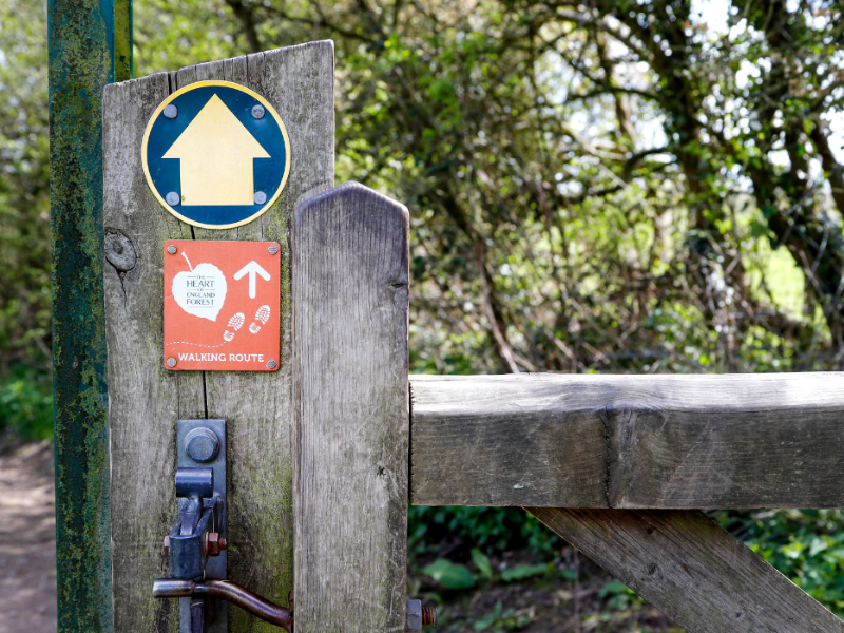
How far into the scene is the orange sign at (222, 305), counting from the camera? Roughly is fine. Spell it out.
five hundred fifty-three millimetres
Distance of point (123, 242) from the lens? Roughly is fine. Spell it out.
five hundred fifty-eight millimetres
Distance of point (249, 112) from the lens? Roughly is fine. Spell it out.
five hundred fifty-five millimetres
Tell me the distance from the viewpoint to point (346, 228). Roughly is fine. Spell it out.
five hundred twenty-three millimetres
